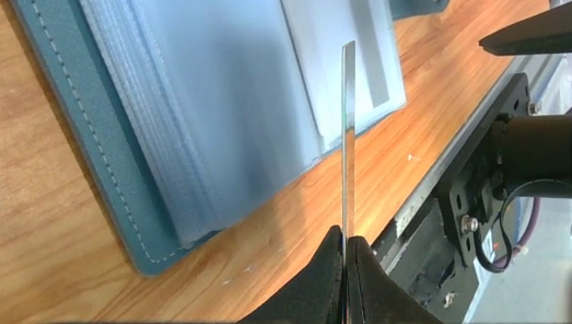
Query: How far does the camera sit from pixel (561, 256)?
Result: 22.4 in
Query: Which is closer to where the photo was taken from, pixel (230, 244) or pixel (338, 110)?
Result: Pixel (230, 244)
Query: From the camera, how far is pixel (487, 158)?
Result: 13.0 in
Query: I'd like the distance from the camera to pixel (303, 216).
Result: 7.7 in
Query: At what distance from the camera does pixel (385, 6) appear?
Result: 8.4 in
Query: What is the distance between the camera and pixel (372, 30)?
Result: 8.2 in
